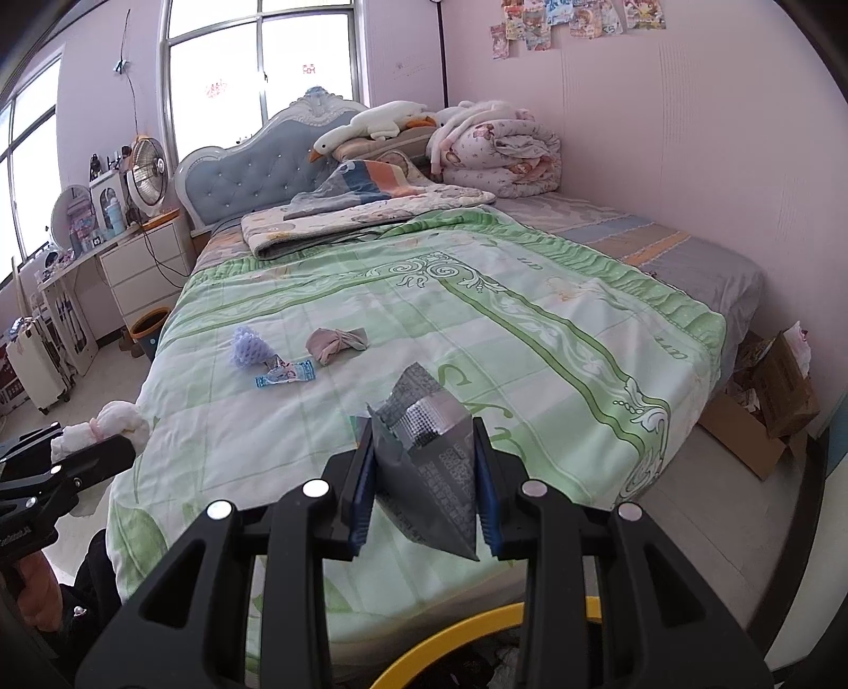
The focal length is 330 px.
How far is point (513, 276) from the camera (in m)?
0.629
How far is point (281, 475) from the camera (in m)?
0.271
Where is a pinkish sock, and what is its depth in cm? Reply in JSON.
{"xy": [334, 344], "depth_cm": 42.1}
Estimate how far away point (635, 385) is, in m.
0.361
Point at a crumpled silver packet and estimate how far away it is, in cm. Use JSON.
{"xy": [430, 467], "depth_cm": 8.7}
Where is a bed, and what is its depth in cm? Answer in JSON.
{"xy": [477, 329], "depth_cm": 47.0}
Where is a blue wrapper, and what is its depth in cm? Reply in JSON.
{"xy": [285, 376], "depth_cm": 39.8}
